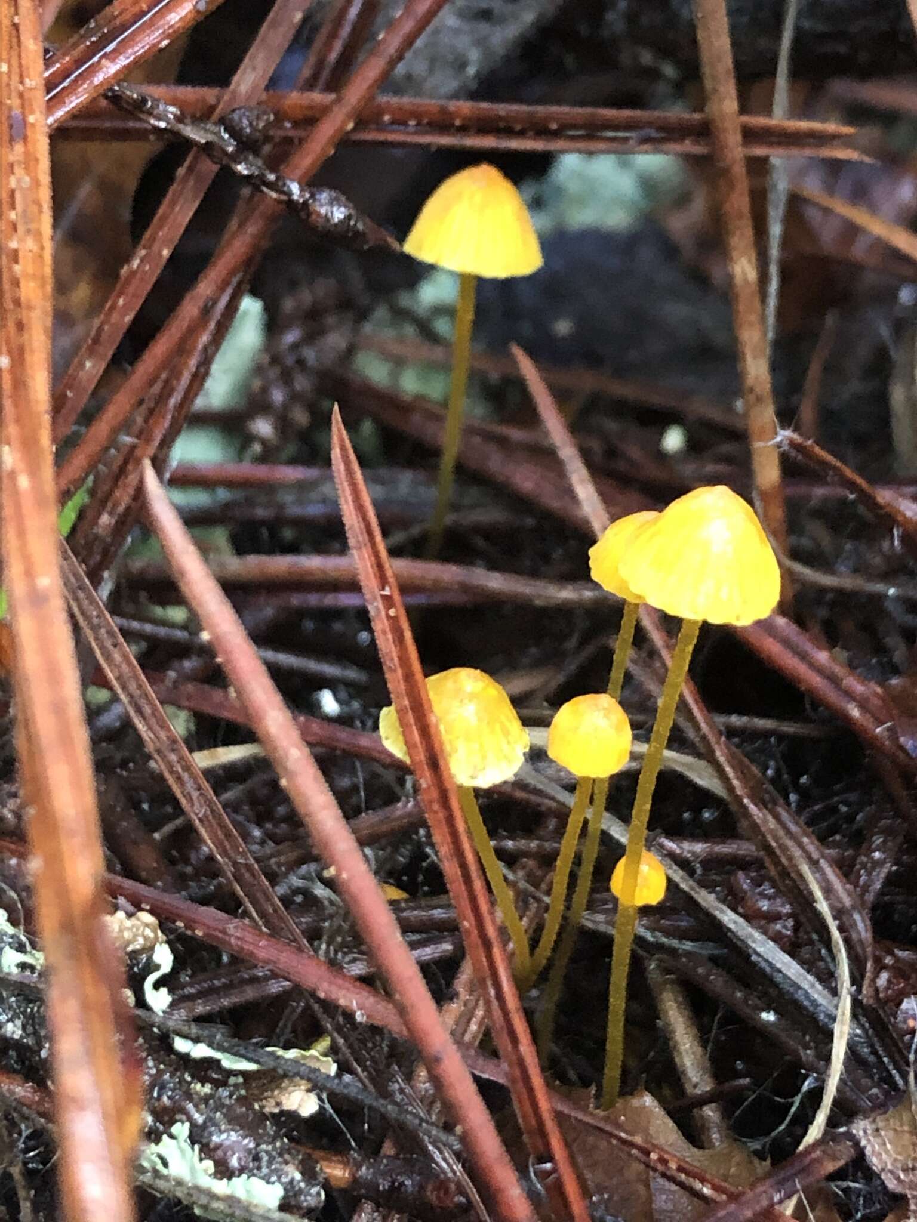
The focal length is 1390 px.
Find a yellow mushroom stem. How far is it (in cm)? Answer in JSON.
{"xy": [634, 858], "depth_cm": 7.2}
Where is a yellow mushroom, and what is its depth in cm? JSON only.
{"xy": [690, 588], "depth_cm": 6.7}
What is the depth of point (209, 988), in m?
0.074
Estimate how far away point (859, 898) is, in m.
0.078
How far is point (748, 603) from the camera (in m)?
0.068
